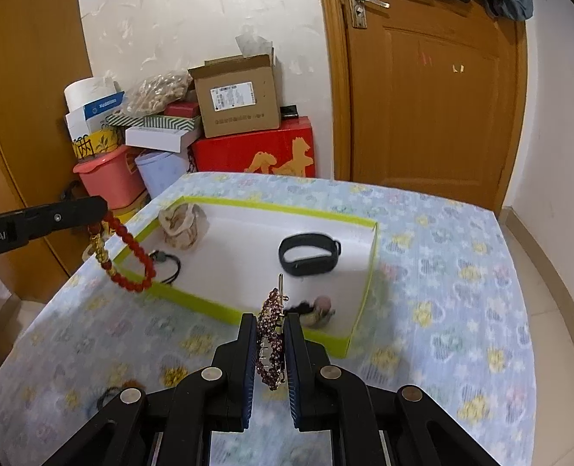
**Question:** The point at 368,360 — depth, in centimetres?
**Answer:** 19.0 centimetres

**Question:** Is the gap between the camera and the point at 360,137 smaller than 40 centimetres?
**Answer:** Nope

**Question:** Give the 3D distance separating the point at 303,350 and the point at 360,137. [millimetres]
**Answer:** 953 millimetres

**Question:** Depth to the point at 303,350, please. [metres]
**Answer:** 0.089 metres

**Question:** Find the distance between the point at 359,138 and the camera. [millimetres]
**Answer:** 917 millimetres

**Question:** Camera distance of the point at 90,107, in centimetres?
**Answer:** 64.2 centimetres

